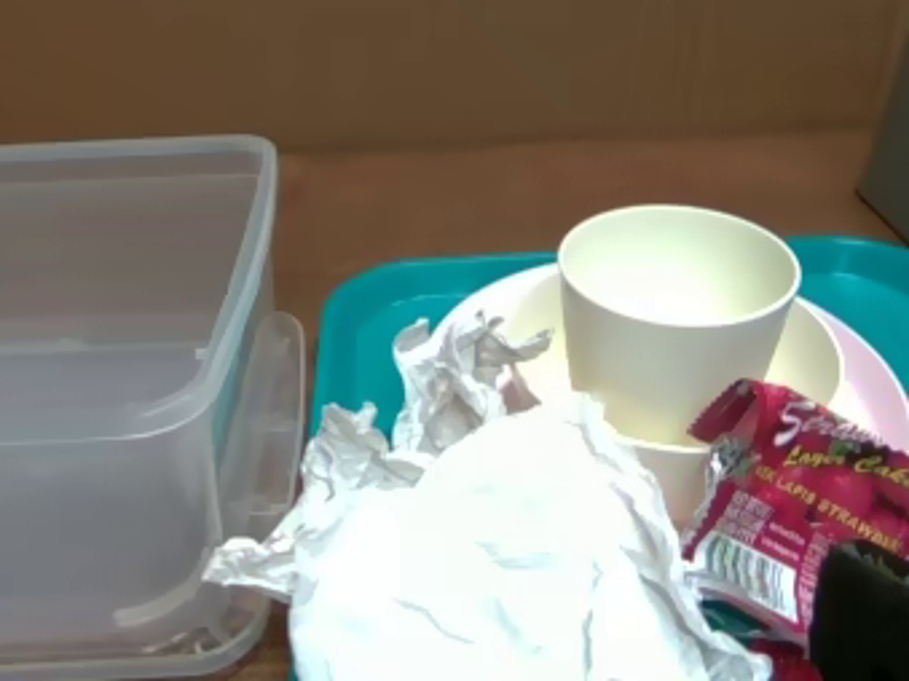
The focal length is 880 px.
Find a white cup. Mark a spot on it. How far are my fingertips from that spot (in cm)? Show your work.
Where the fingertips would meet: pixel (393, 573), depth ≈ 9.5 cm
White cup: pixel (682, 274), depth ≈ 30.4 cm
Ahead = object depth - fingertip depth = 30.4 - 9.5 = 20.9 cm
Right of the fingertips ≈ 9.9 cm
Down from the fingertips ≈ -3.0 cm
Distance = sqrt(ahead^2 + right^2 + down^2) = sqrt(20.9^2 + 9.9^2 + (-3.0)^2) = 23.3 cm
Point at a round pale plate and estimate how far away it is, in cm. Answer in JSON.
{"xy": [521, 298], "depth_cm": 40.2}
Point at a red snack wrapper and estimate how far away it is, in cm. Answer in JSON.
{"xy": [813, 489], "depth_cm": 25.8}
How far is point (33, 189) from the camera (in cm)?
37.9
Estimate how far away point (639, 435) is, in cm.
27.8
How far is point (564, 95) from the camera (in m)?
0.607
